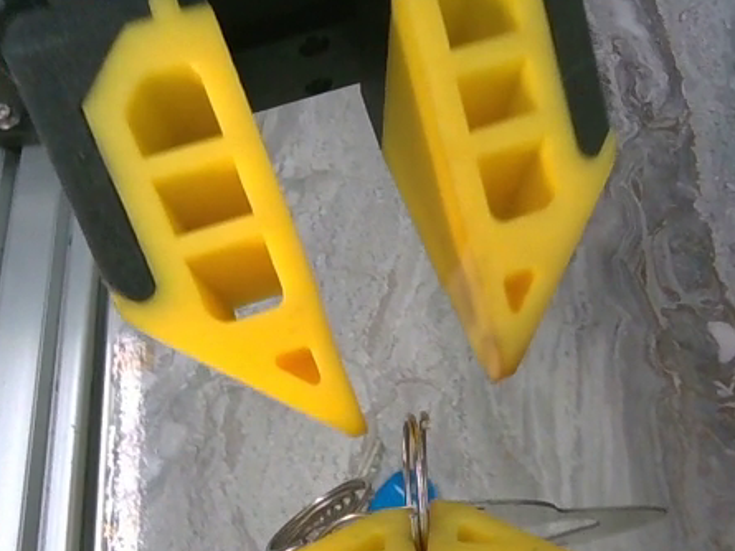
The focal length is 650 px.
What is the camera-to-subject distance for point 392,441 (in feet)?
0.915

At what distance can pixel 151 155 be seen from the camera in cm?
9.0

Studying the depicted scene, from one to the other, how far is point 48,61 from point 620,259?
294 millimetres

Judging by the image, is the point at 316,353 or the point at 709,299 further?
the point at 709,299

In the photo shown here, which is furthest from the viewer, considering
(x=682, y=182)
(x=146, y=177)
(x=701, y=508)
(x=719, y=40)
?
(x=719, y=40)

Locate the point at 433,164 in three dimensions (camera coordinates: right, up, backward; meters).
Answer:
(0.010, 0.017, -0.097)

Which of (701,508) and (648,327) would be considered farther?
(648,327)

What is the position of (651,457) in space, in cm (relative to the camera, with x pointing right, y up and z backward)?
(12.6, -8.1, -27.6)

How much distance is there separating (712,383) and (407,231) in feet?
0.542

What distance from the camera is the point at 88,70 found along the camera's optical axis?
85 millimetres

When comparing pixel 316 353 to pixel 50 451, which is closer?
pixel 316 353

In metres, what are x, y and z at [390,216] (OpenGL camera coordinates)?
(0.012, 0.030, -0.334)

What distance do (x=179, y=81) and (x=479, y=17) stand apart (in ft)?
0.145

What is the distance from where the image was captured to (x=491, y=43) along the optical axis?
0.302 feet

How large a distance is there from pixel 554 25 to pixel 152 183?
6.0cm

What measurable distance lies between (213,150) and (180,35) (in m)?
0.015

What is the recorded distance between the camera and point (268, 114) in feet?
1.200

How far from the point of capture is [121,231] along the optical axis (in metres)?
0.086

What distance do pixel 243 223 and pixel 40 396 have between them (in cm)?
24.3

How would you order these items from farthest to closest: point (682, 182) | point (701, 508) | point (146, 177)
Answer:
1. point (682, 182)
2. point (701, 508)
3. point (146, 177)

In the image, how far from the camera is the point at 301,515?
0.849 ft

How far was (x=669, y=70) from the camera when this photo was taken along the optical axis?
0.389 meters

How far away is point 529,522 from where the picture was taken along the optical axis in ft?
0.862
